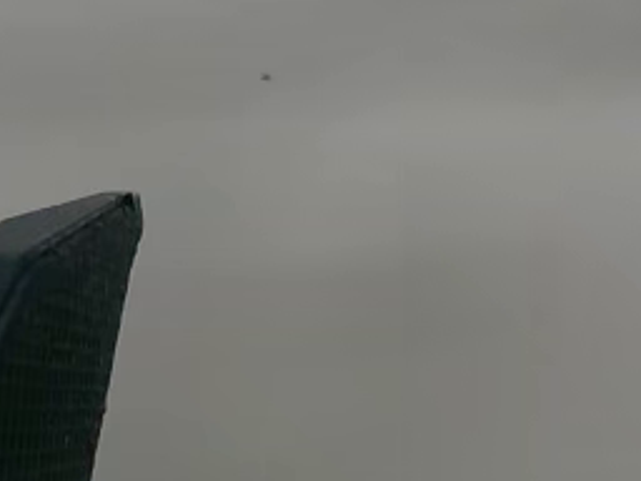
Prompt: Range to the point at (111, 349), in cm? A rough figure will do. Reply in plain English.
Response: In this image, the depth of the point at (111, 349) is roughly 10 cm.

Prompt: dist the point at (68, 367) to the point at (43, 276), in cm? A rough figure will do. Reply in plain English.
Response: The segment joining the point at (68, 367) and the point at (43, 276) has a length of 1 cm.

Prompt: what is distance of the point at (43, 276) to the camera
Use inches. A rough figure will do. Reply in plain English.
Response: From where the picture was taken, the point at (43, 276) is about 3 in away.

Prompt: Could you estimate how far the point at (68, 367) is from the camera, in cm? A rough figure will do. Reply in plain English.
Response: The camera sees the point at (68, 367) at a depth of 8 cm.

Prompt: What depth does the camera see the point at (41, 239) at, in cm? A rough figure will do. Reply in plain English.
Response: The camera is separated from the point at (41, 239) by 8 cm.

